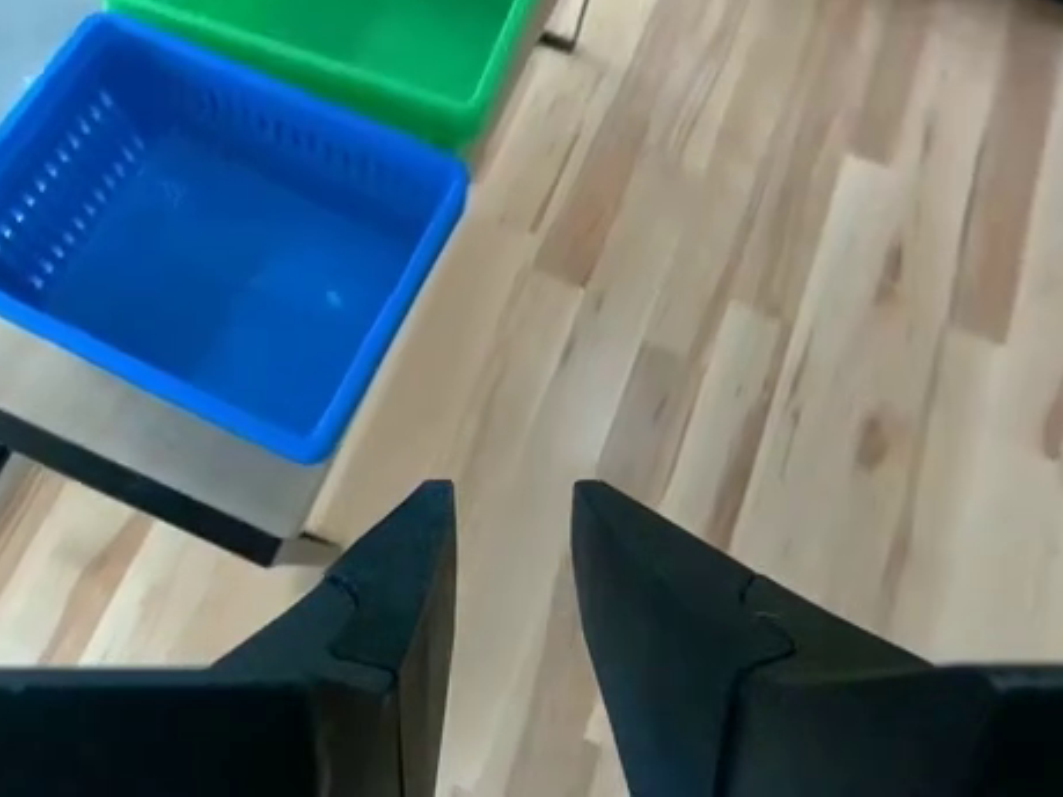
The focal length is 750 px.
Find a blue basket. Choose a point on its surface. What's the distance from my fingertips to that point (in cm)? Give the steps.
Where the fingertips would meet: at (526, 517), depth: about 11.0 cm
Blue basket: at (191, 221), depth: about 31.2 cm
Ahead = object depth - fingertip depth = 31.2 - 11.0 = 20.2 cm
Right of the fingertips: about -12.1 cm
Down from the fingertips: about -8.8 cm
Distance = sqrt(ahead^2 + right^2 + down^2) = sqrt(20.2^2 + (-12.1)^2 + (-8.8)^2) = 25.1 cm
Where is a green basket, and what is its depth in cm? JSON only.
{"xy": [383, 33], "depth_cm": 36.1}
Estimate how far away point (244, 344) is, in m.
0.30
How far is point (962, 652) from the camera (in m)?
0.42
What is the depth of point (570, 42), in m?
0.54
